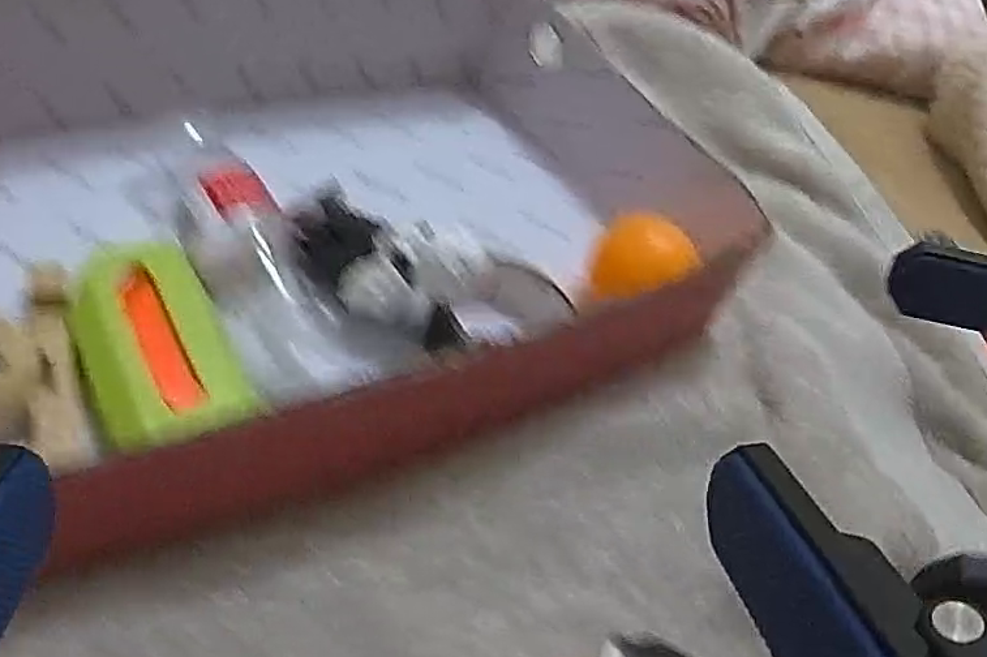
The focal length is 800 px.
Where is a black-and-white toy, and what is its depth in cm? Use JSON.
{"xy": [386, 269], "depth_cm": 22.7}
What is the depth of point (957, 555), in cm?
8.8
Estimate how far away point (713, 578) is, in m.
0.198
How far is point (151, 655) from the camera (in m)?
0.151
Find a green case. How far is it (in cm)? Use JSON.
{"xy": [151, 336], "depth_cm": 19.9}
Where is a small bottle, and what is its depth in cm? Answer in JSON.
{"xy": [231, 206], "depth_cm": 22.5}
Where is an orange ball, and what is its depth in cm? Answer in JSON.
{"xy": [642, 252], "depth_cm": 25.3}
